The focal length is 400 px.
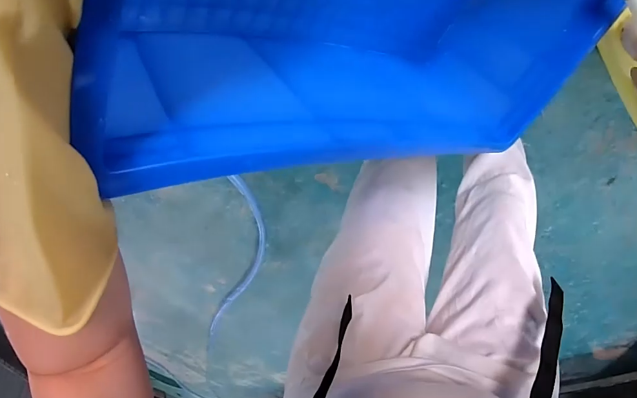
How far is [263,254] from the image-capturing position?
5.049 feet

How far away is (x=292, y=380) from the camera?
45.1 centimetres

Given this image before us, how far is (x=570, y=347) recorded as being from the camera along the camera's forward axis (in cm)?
154.9

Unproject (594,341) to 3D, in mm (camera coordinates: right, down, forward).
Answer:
(1281, 645, 1445)

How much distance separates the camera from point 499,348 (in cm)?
40.4

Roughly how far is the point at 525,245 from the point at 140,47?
0.495 meters

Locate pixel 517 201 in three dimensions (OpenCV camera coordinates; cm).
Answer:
(27.9, -0.3, 51.3)

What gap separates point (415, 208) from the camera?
609mm

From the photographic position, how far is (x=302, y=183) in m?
1.211

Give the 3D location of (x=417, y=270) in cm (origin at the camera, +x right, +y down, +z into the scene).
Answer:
(14.5, 10.5, 56.3)

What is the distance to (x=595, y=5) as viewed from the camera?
33.9 cm

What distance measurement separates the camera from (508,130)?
0.433 m

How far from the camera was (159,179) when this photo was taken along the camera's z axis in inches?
7.60
